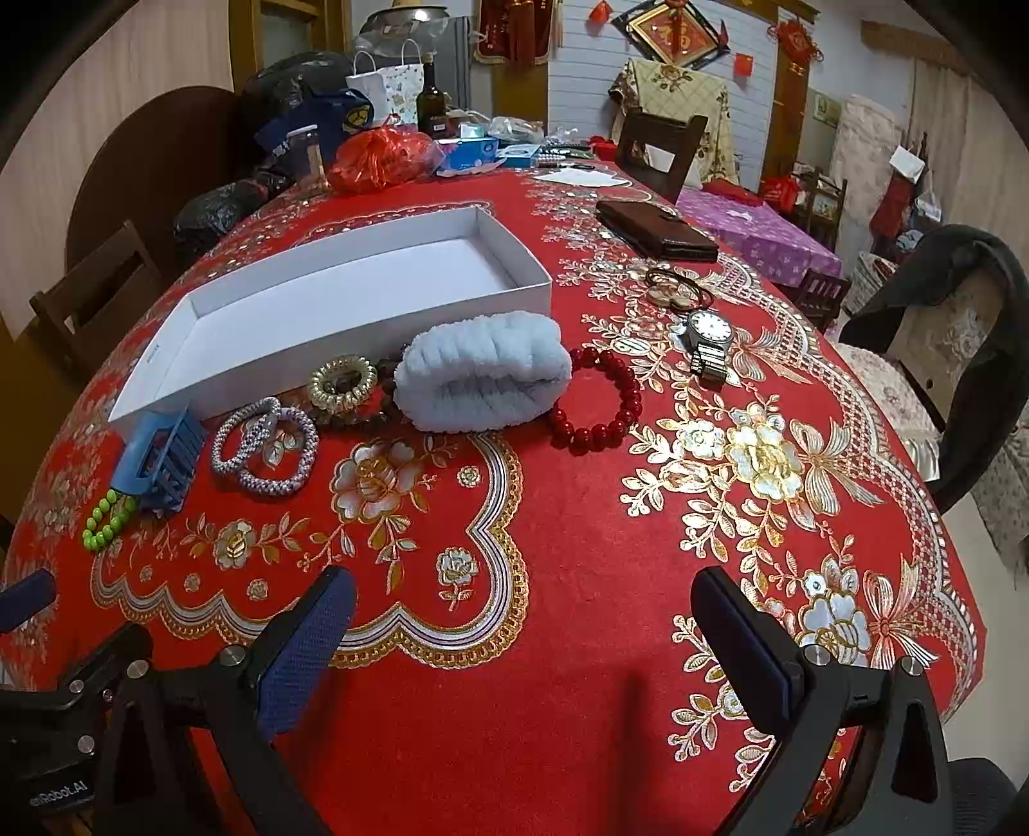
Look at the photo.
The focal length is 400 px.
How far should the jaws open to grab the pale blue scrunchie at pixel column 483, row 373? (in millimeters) 53 mm
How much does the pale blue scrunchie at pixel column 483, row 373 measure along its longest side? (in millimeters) 78 mm
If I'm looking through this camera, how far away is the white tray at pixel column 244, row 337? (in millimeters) 268 mm
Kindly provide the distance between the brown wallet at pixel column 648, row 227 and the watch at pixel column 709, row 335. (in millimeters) 202 mm
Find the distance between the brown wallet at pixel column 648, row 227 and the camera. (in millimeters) 354 mm
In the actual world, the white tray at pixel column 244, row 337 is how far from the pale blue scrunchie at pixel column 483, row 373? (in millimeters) 248 mm
